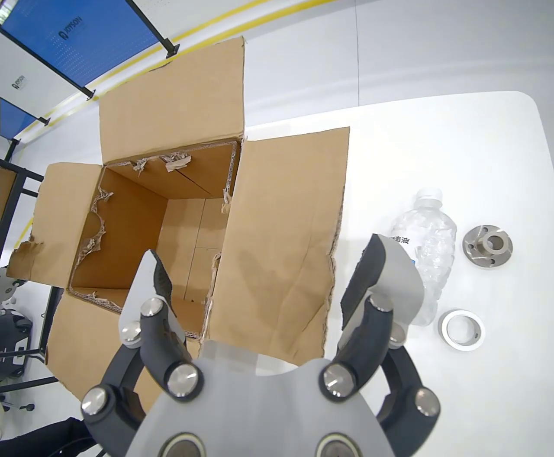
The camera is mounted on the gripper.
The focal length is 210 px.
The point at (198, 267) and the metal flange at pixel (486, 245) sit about 18.3 in from each other.
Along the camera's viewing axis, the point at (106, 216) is 15.1 in out.
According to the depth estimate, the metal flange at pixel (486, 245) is 9.7 in from the camera.
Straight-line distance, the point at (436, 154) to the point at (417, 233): 6.1 in.
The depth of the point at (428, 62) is 38.7 in.
